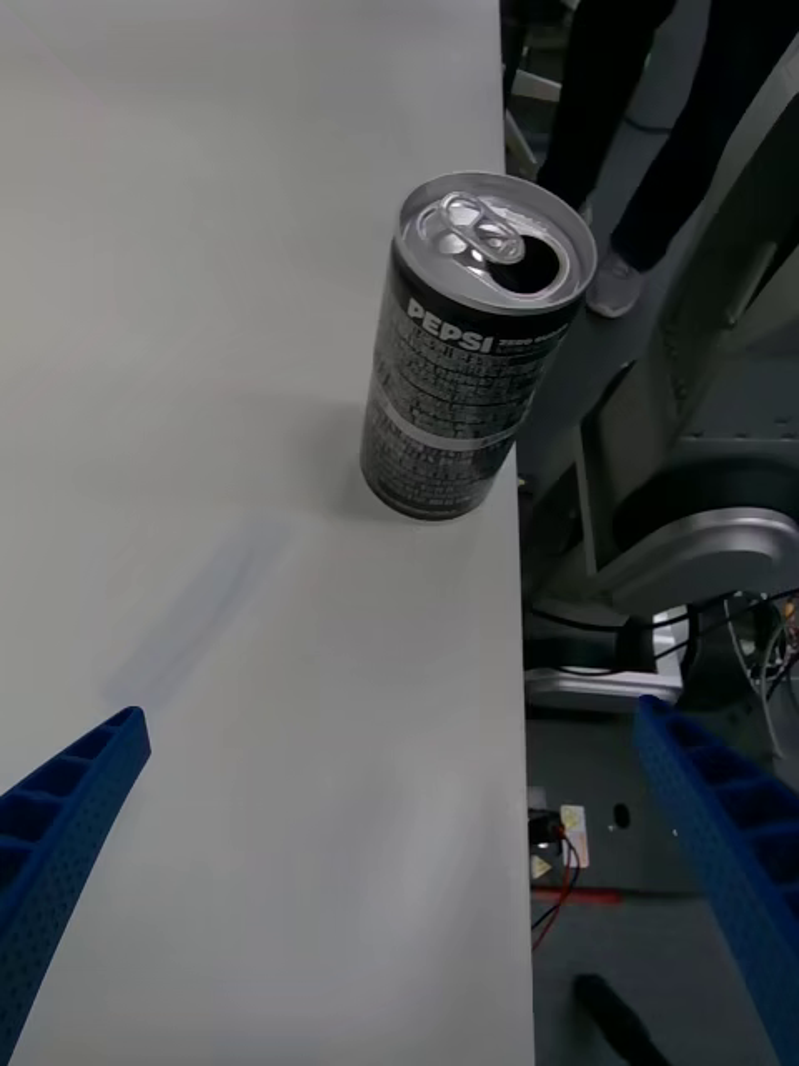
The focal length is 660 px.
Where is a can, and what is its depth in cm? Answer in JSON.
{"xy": [475, 297], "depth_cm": 15.5}
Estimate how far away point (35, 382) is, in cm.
25.1
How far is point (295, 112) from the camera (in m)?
0.354
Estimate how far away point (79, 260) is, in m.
0.284
